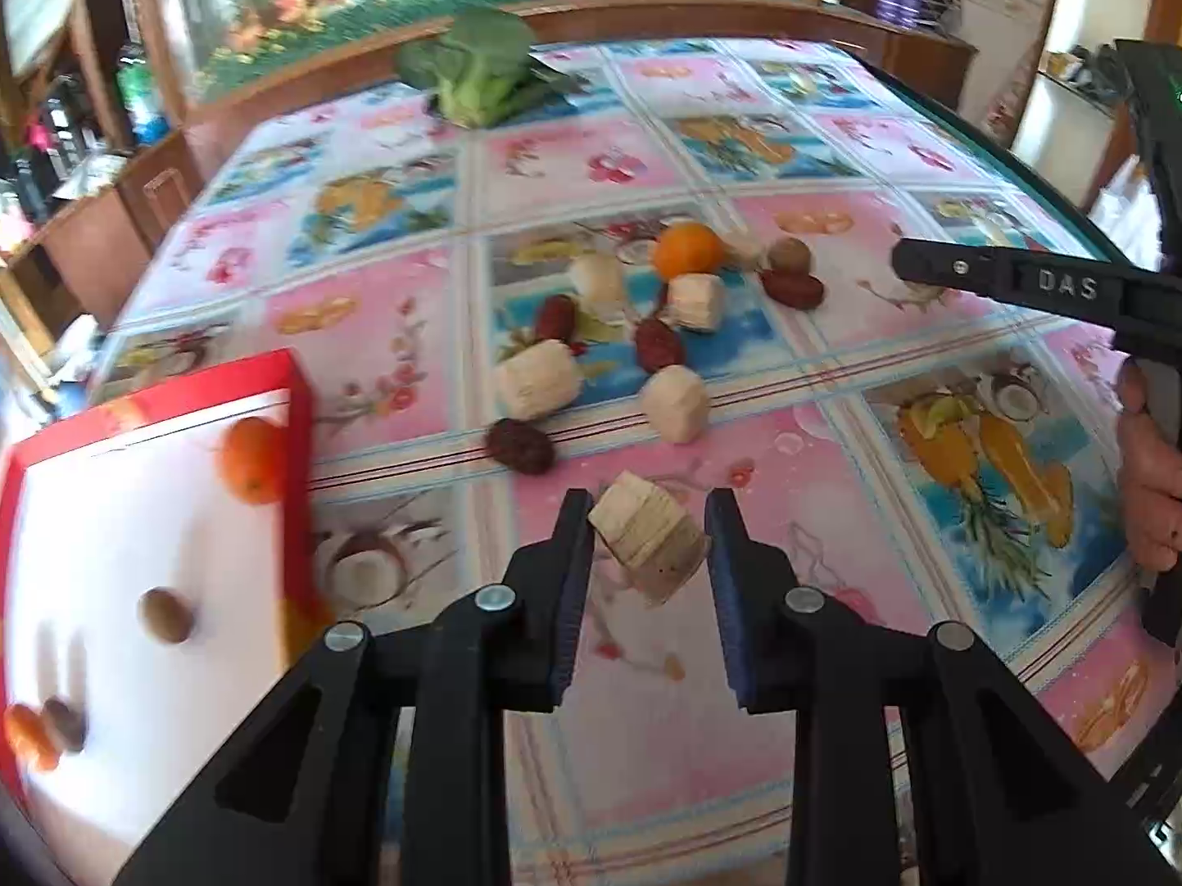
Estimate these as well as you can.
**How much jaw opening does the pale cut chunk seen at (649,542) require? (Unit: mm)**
19 millimetres

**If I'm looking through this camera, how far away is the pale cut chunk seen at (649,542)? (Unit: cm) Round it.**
11 centimetres

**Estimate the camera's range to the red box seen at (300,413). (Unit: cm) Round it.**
17 centimetres

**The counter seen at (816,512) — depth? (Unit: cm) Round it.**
17 centimetres

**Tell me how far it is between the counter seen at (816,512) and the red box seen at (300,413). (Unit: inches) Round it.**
8 inches

